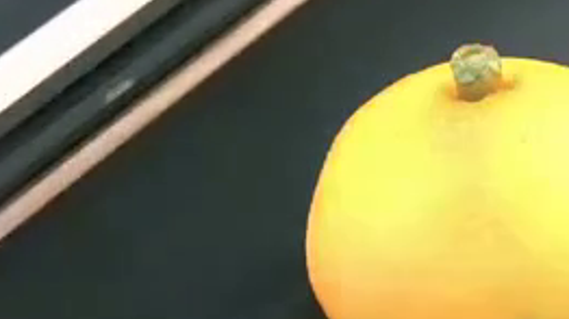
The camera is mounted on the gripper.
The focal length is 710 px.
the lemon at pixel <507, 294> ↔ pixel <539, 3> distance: 22 cm.
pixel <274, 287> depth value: 26 cm.
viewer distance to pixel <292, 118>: 26 cm.
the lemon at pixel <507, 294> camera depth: 7 cm.
